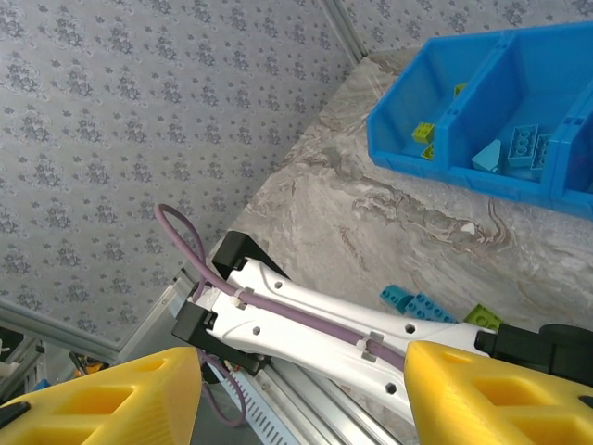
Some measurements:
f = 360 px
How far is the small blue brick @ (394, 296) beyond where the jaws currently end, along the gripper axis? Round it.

34cm along the approach axis.

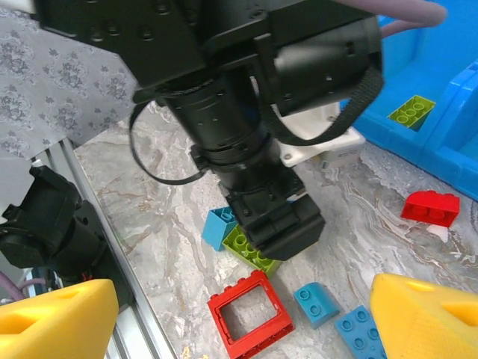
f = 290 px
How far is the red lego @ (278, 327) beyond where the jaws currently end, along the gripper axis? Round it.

11cm along the approach axis.

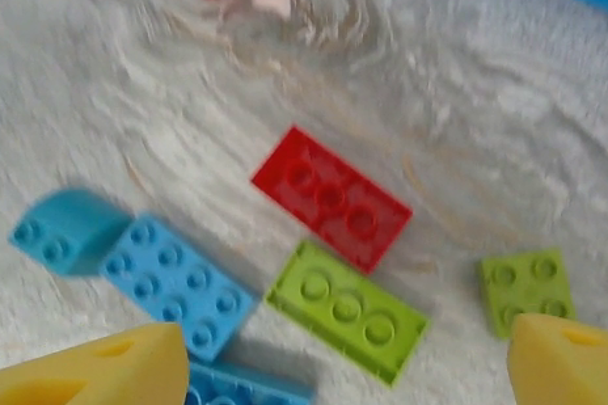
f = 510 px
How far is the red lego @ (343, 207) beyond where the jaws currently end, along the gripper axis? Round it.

11cm along the approach axis.

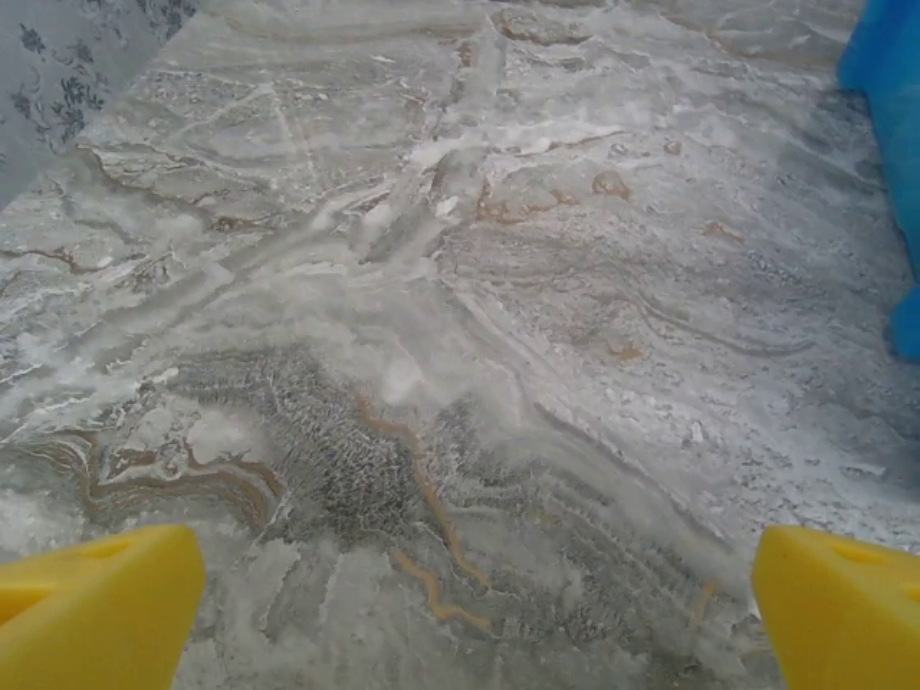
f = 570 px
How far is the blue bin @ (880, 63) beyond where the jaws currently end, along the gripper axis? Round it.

18cm along the approach axis.

